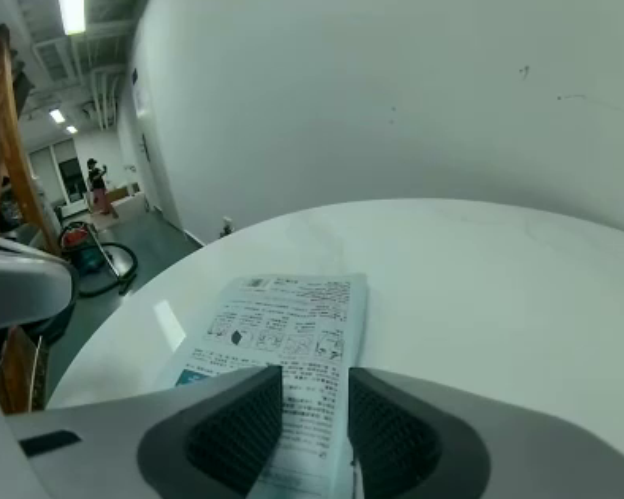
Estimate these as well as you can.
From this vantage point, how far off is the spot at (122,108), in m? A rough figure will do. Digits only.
2.97
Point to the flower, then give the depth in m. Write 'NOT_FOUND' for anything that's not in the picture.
NOT_FOUND
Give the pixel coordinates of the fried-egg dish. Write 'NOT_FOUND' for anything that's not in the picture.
NOT_FOUND
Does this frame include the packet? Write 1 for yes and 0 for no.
1
